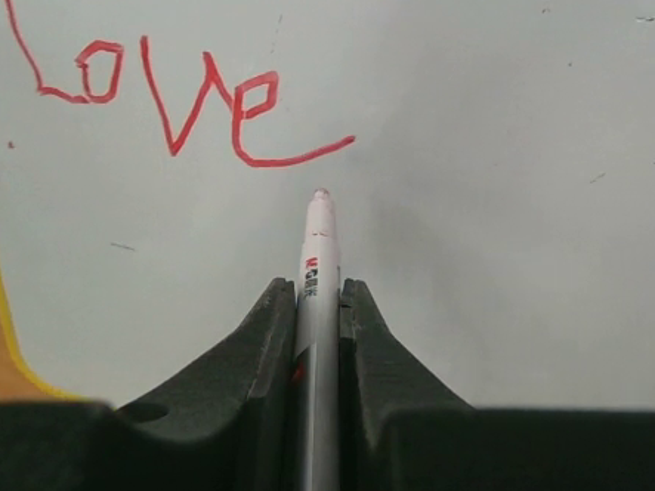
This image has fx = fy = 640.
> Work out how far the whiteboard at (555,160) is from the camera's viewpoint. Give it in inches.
7.2 inches.
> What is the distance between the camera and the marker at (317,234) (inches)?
6.4 inches.
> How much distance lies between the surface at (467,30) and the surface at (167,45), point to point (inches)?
3.9 inches.
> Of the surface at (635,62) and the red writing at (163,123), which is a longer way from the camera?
The red writing at (163,123).
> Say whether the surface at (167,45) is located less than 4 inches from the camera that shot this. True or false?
False.
